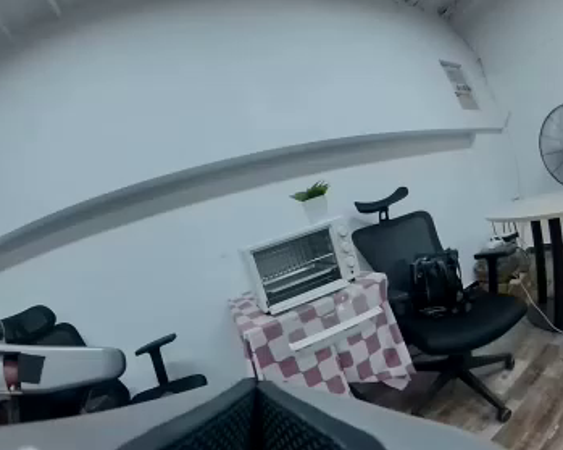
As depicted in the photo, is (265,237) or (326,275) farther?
(265,237)

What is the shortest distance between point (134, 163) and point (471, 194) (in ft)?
8.713

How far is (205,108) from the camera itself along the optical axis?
126.4 centimetres

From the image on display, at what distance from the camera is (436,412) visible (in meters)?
0.823

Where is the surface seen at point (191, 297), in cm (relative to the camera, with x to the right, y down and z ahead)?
(-49.7, 39.3, 123.9)

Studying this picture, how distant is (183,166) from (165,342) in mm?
882

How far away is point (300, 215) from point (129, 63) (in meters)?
1.366

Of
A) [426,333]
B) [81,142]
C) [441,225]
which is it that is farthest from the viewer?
[441,225]

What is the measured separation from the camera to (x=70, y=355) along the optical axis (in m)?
0.103

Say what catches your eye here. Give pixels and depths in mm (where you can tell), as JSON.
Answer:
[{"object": "round table", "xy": [554, 207]}, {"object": "toaster oven", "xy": [296, 262], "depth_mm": 921}]

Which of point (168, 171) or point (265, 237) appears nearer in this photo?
point (168, 171)

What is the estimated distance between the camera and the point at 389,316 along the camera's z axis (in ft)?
2.826

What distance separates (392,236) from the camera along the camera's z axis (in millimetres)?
1417

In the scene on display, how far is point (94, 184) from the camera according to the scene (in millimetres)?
1041

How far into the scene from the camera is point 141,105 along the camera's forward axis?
116.1 cm

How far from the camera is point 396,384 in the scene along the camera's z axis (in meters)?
0.880

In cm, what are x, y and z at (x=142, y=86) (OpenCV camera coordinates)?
(-74.5, -80.2, 117.6)

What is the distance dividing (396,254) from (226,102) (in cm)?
127.6
